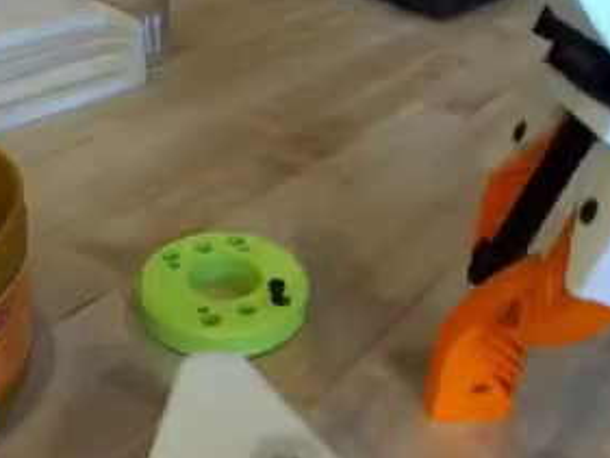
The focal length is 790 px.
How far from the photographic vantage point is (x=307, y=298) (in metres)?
0.42

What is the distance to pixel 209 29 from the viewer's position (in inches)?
30.44

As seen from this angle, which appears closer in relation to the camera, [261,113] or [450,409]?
[450,409]

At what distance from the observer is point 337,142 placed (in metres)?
0.60

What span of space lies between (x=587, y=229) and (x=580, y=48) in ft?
0.21

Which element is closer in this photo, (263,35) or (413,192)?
(413,192)

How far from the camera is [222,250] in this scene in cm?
44.5

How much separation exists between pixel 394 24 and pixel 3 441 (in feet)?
1.99

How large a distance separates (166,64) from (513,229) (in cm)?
43.0

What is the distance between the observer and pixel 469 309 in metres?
0.35

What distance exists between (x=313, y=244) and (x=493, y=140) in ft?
0.70

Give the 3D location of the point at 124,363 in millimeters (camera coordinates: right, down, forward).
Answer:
(-88, 67, 397)

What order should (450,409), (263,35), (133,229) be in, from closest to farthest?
(450,409), (133,229), (263,35)

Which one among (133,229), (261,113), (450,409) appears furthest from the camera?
(261,113)

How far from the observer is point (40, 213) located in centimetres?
50.1

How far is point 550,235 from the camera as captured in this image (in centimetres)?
31.8

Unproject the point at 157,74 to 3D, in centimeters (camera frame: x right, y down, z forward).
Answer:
(-12.1, -12.7, 68.0)

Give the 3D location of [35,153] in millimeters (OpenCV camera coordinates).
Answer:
(-182, -51, 564)

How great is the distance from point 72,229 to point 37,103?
157mm

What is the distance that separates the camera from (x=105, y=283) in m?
0.45

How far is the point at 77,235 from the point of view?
1.593ft

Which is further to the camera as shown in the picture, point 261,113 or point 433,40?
point 433,40

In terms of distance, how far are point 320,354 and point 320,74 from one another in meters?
0.36
